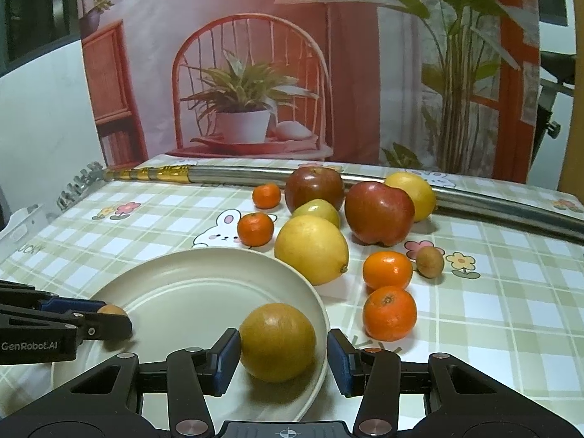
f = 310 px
Would the yellow fruit at (311,245) make it through a 10 cm-wide passage?

Yes

What's the camera's distance to the red apple at (378,211) (cm)? Tell me briefly.

Looks like 27.2 cm.

Estimate how far from the lens the yellow fruit at (311,245) is. Report lengths in cm. Tell me briefly.

I'd estimate 23.7 cm.

Which would the camera see as farther away: the lemon at (411,182) or the plate at (181,299)? Tell me briefly.

The farther one is the lemon.

